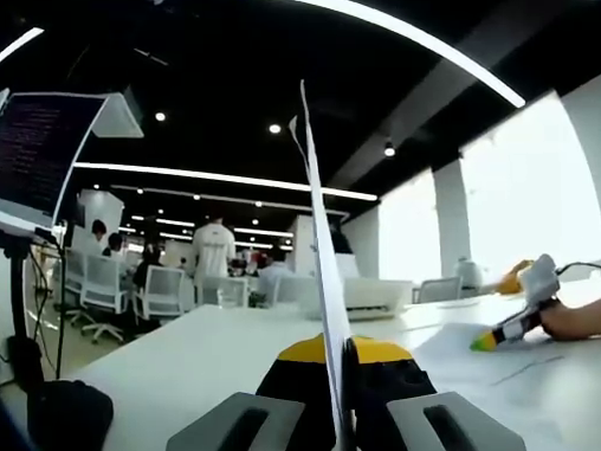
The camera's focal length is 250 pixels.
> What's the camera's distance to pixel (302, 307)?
About 86.4 centimetres.
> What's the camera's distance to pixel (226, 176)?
About 412.0 centimetres.
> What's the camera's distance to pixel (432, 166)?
About 349.5 centimetres.
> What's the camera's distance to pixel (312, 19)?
About 164.2 centimetres.
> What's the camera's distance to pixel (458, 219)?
About 287.6 centimetres.
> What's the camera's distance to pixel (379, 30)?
About 164.1 centimetres.
